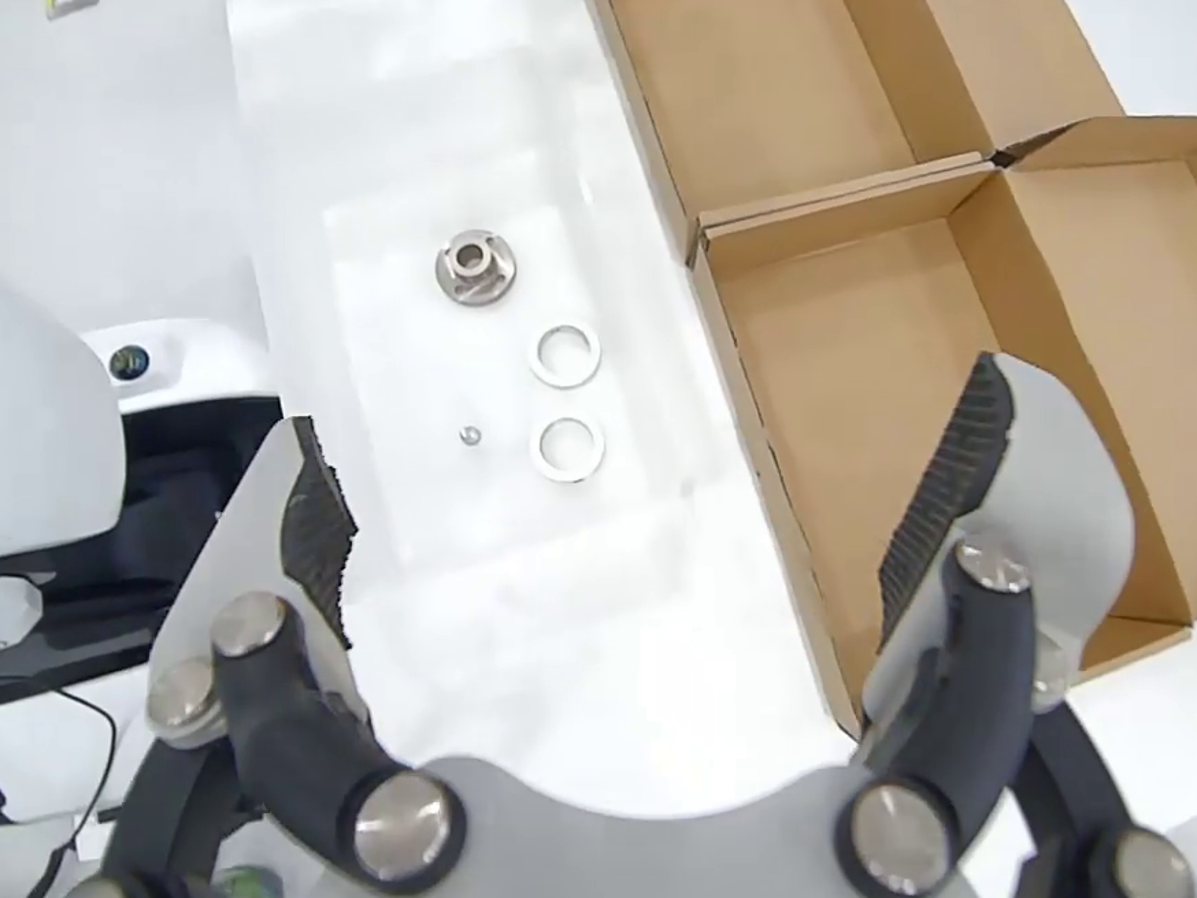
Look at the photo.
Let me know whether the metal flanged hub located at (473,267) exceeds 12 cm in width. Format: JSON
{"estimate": false}
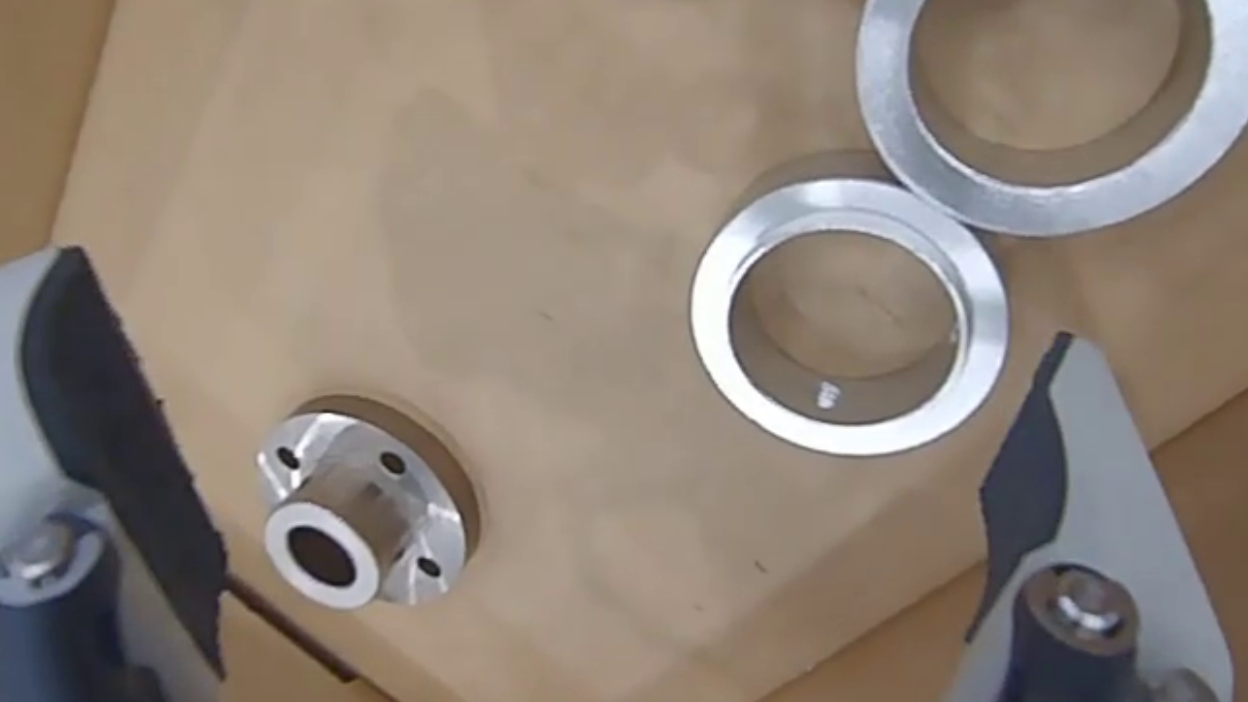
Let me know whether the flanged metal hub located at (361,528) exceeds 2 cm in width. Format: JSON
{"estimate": true}
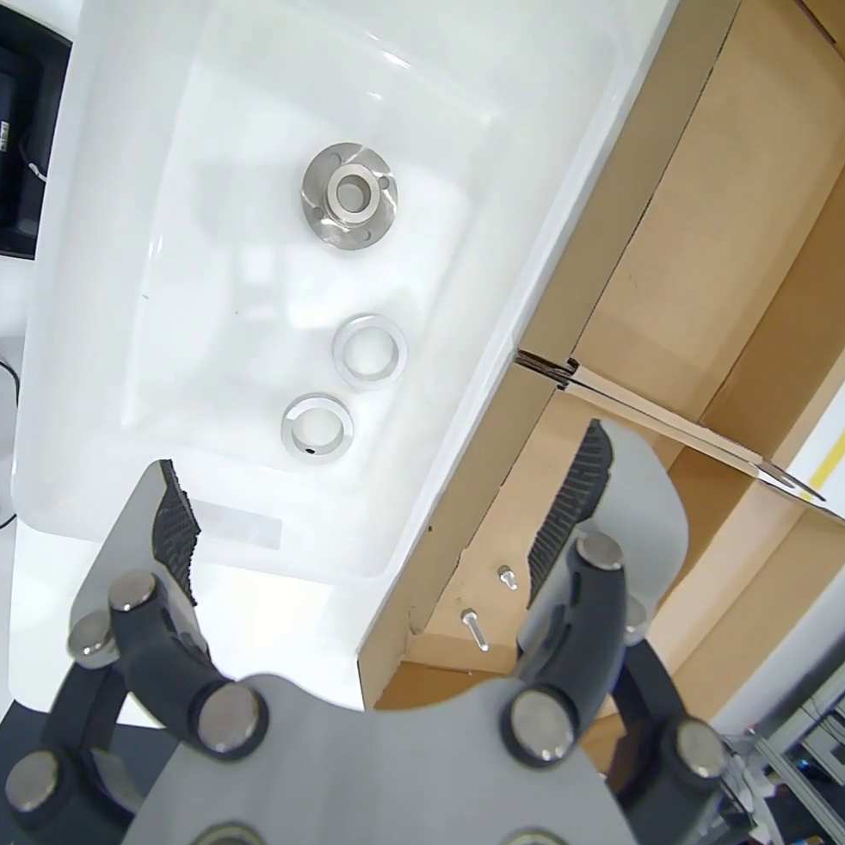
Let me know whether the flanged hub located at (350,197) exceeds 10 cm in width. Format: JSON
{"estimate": false}
